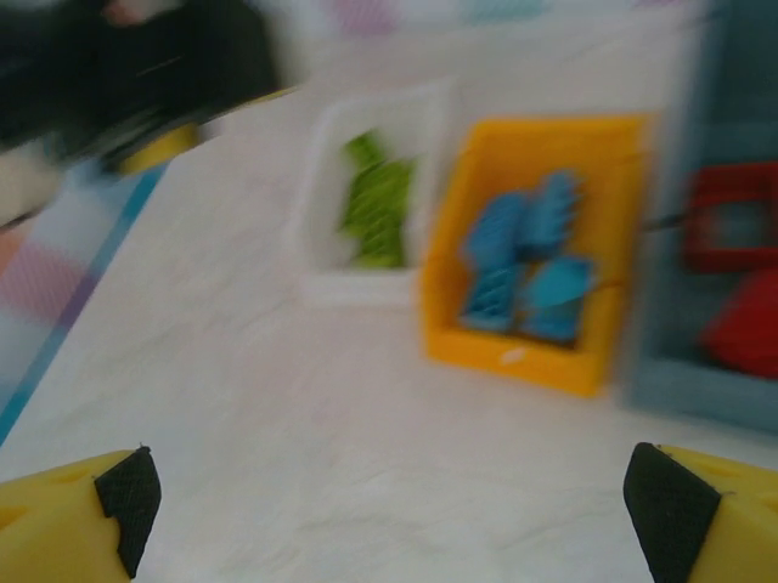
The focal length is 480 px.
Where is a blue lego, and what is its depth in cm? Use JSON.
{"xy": [490, 309], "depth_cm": 33.3}
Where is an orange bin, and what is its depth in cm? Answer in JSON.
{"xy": [508, 154], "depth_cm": 37.0}
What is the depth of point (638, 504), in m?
0.089
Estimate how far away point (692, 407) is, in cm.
25.2
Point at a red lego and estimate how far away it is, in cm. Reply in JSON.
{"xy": [738, 182], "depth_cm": 32.0}
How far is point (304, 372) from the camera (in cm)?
42.5
